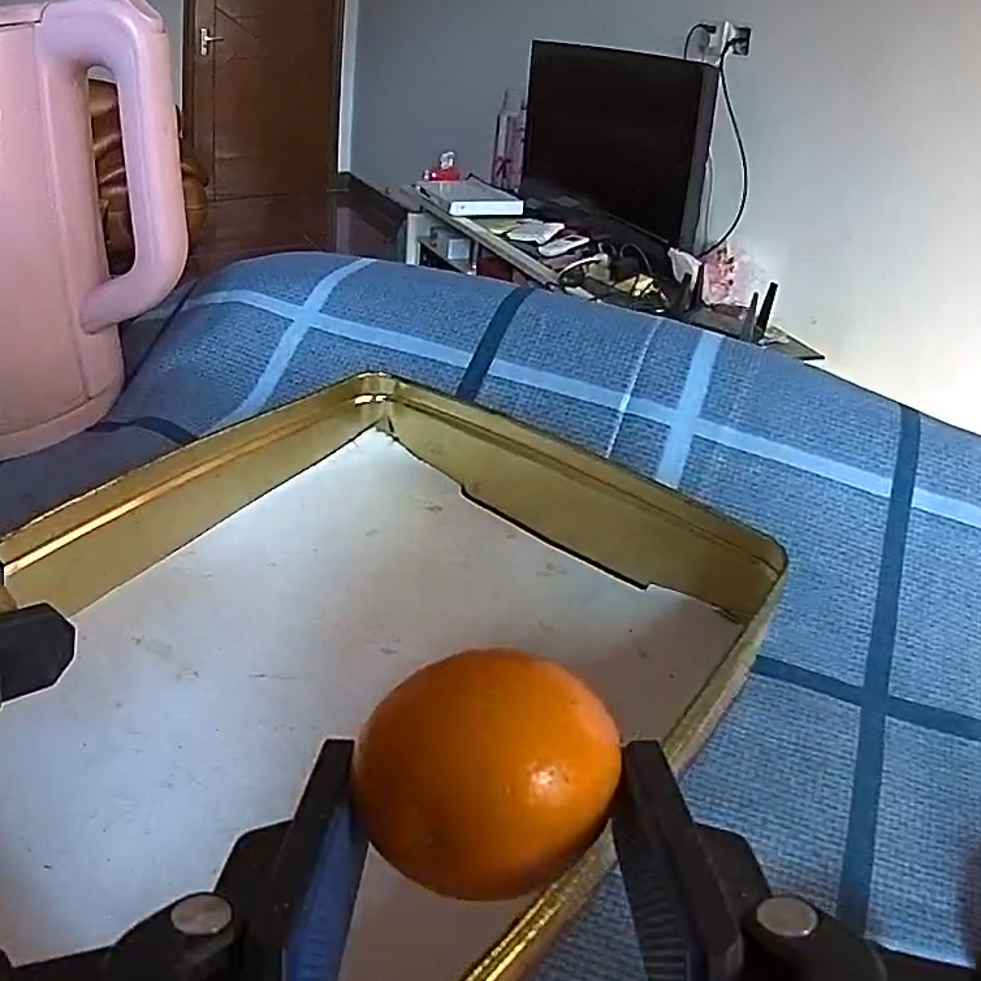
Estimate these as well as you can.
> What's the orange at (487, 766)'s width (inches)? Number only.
1.4
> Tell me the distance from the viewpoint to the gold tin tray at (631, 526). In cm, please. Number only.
29.4
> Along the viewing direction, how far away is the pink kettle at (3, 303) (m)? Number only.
0.318
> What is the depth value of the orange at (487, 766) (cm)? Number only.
9.6
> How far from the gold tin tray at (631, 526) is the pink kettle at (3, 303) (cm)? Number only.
30.6
